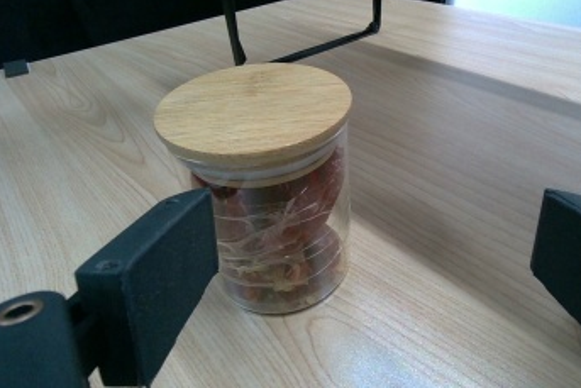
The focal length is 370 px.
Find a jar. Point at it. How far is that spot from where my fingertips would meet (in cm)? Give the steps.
Where the fingertips would meet: pixel (370, 212), depth: about 11.2 cm
Jar: pixel (251, 122), depth: about 11.6 cm
Ahead = object depth - fingertip depth = 11.6 - 11.2 = 0.4 cm
Right of the fingertips: about -3.7 cm
Down from the fingertips: about -2.8 cm
Distance = sqrt(ahead^2 + right^2 + down^2) = sqrt(0.4^2 + (-3.7)^2 + (-2.8)^2) = 4.7 cm
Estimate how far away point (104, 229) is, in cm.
20.1
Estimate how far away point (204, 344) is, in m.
0.148
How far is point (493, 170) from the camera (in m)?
0.231
